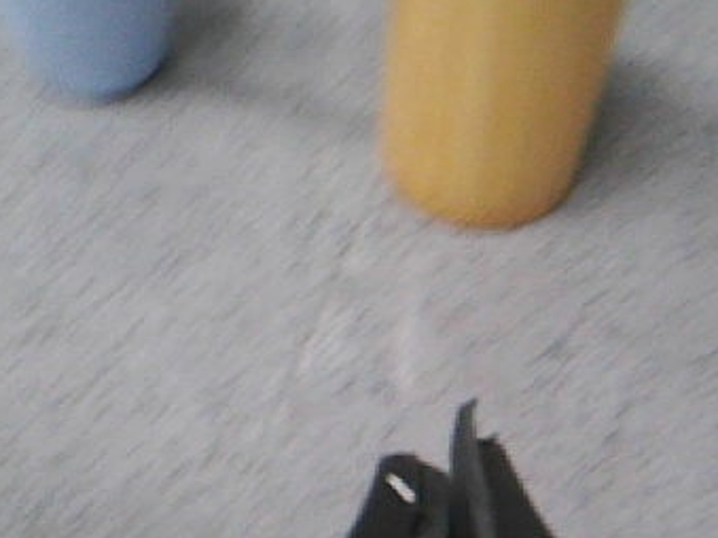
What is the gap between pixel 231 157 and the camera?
1.363ft

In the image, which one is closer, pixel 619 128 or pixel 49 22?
pixel 49 22

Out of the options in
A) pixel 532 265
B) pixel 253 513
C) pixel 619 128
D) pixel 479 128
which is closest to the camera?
pixel 253 513

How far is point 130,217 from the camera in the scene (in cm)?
39.7

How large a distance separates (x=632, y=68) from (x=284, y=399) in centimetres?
22.2

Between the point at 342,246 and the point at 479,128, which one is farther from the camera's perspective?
the point at 342,246

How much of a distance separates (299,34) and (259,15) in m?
0.022

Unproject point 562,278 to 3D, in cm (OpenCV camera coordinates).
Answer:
(7.5, 0.4, 38.0)

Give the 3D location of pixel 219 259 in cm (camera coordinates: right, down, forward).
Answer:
(-5.1, -0.4, 38.4)

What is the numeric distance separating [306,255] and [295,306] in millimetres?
23

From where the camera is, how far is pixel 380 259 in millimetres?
385

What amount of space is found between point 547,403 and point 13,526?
171mm

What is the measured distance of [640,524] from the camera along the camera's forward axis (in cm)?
32.3

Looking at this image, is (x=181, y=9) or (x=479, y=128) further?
(x=181, y=9)

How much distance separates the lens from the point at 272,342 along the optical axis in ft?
1.191

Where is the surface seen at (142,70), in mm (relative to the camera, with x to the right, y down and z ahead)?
(-88, -81, 431)

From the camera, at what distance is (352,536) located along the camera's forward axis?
94 mm

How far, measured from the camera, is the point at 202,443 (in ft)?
1.112

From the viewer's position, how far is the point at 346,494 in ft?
1.078

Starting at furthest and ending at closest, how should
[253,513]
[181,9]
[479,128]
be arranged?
[181,9] > [479,128] > [253,513]

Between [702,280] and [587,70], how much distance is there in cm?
9.4

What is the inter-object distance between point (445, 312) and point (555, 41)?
0.342ft

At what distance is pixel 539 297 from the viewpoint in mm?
376
